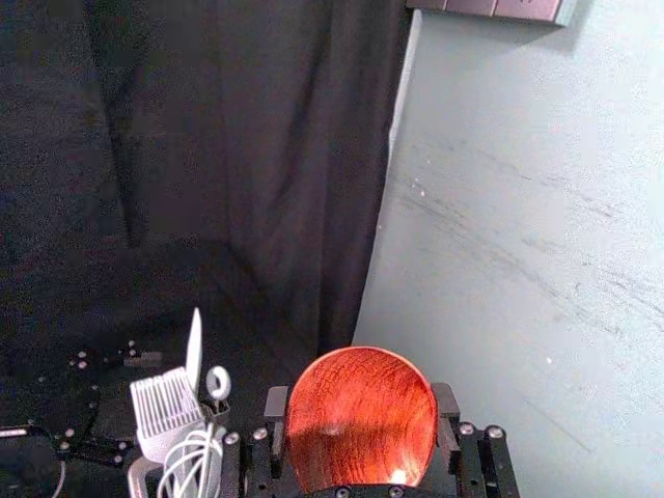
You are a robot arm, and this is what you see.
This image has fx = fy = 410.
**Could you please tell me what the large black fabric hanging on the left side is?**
It appears to be a black curtain.

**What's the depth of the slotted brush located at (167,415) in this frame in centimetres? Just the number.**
22.5

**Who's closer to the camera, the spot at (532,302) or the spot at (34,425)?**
spot at (34,425)

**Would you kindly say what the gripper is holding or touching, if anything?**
A reddish wooden bowl

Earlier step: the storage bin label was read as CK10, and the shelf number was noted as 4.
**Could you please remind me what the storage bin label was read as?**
CK10

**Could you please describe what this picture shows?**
A robot gripper holds a glossy reddish wooden bowl in front of a dark curtain and a scuffed pale grey wall, with some light-coloured utensils at the lower left.

